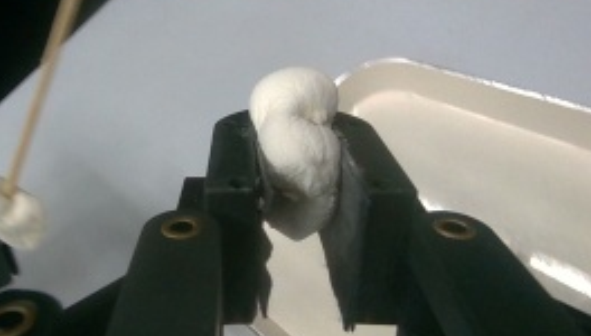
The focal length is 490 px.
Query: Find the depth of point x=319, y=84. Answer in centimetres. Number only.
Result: 11.0
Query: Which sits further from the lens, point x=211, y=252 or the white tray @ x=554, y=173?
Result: white tray @ x=554, y=173
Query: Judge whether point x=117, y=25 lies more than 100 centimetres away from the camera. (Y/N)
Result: N
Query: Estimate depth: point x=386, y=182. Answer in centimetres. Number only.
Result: 8.0
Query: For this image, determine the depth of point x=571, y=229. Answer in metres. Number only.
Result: 0.200
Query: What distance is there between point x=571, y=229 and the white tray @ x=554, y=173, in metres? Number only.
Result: 0.025
